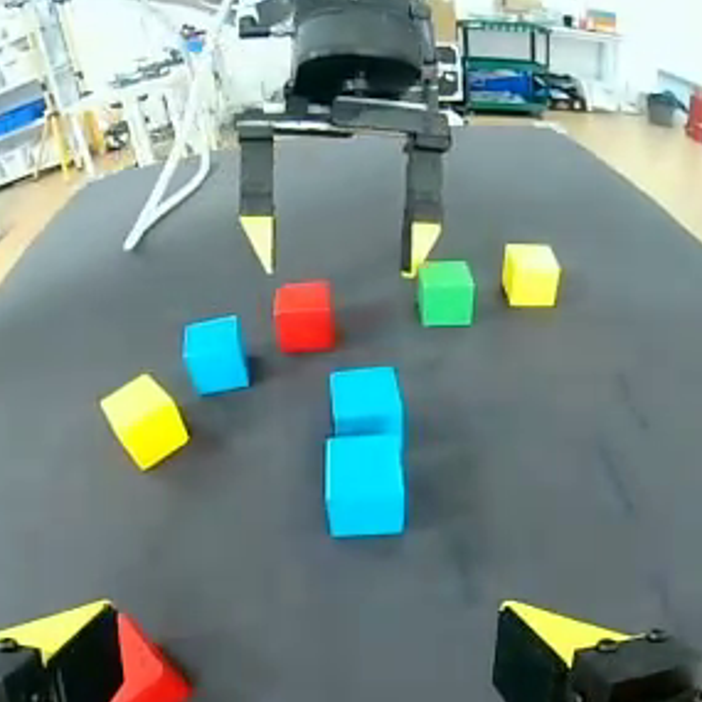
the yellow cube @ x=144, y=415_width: 32 millimeters
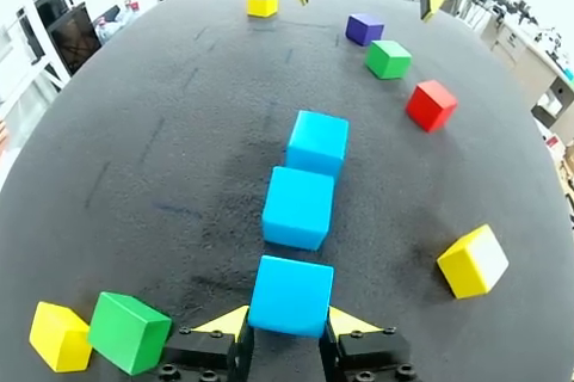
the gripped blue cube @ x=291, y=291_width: 29 millimeters
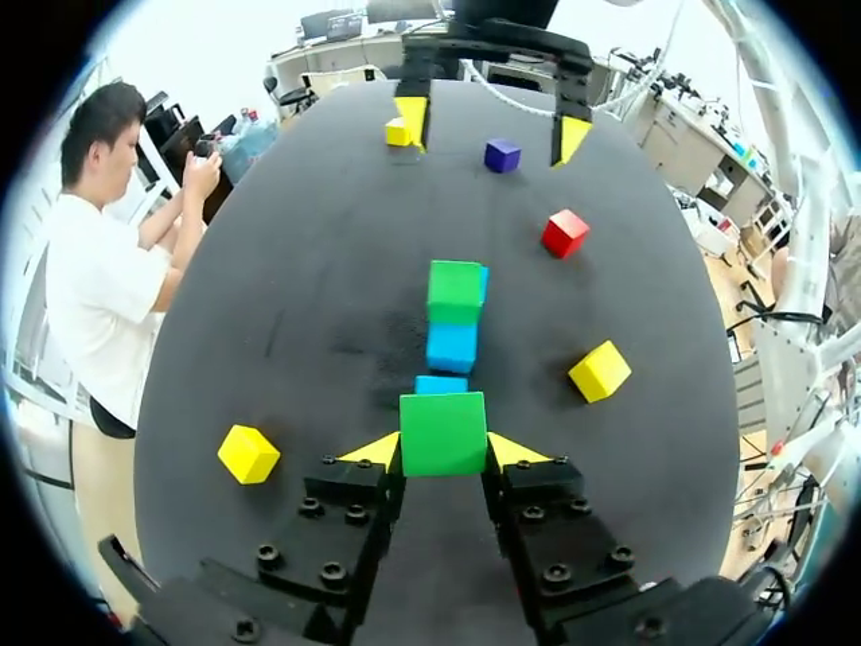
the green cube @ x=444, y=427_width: 31 millimeters
